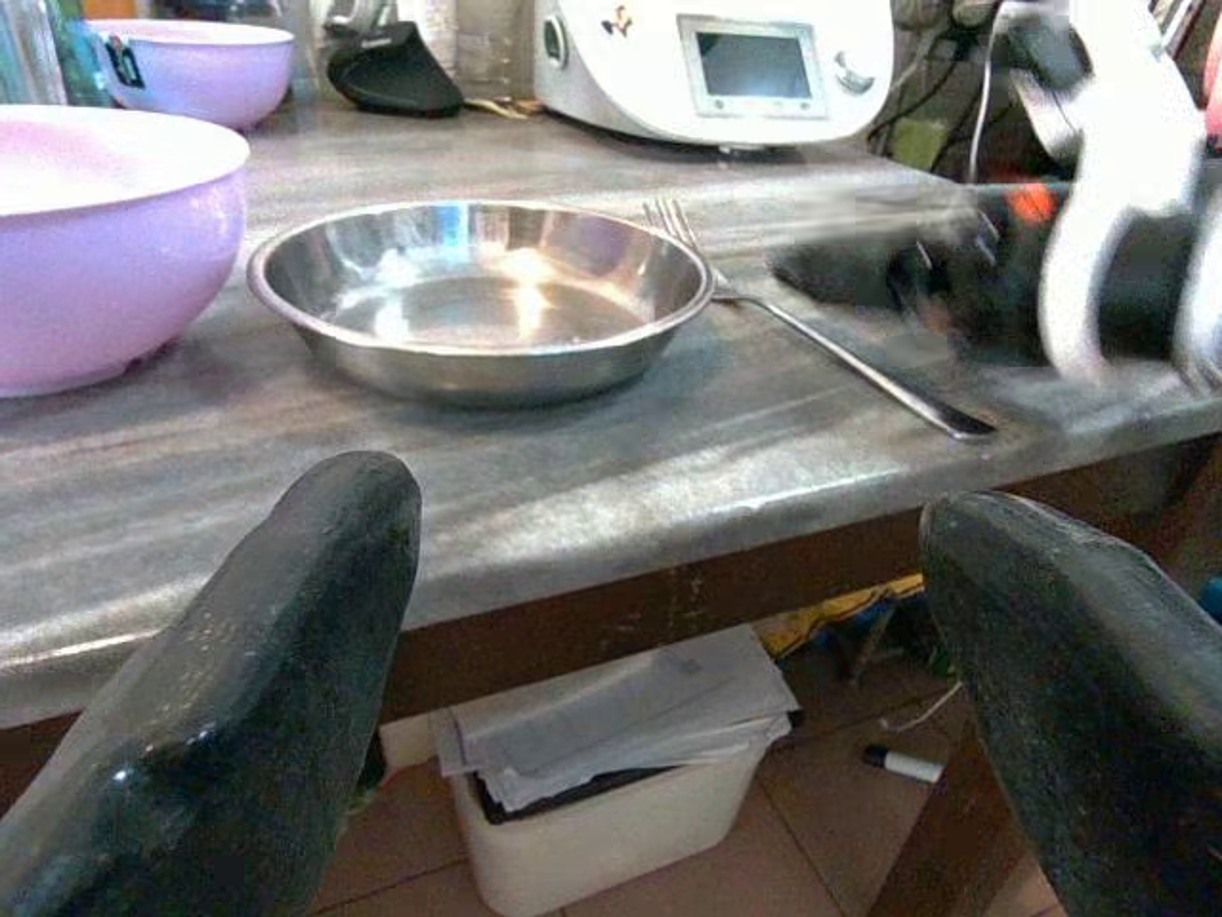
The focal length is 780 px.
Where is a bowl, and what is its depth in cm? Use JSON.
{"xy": [476, 287], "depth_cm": 30.4}
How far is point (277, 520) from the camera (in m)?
0.079
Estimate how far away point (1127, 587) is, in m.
0.070
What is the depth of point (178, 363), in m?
0.251
